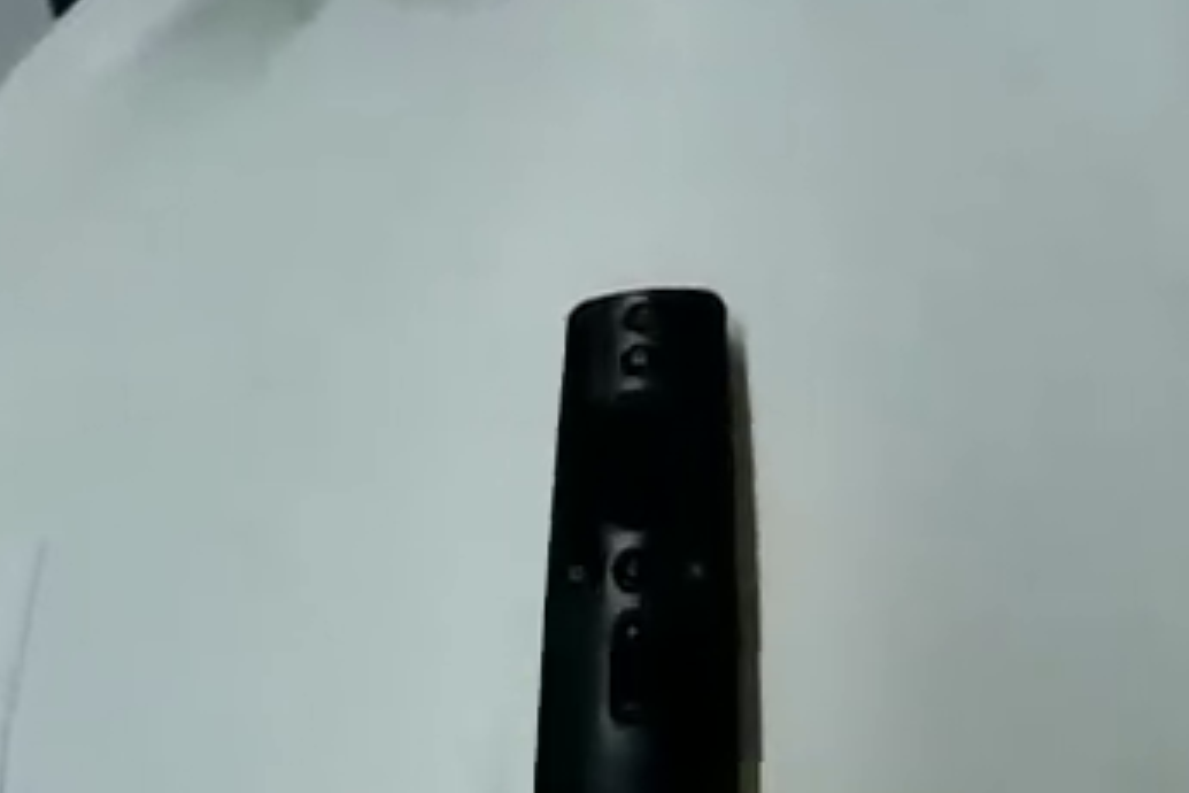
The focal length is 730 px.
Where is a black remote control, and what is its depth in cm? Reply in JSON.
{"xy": [639, 739], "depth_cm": 11.2}
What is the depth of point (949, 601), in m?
0.135
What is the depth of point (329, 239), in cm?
21.5
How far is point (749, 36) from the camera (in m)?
0.220
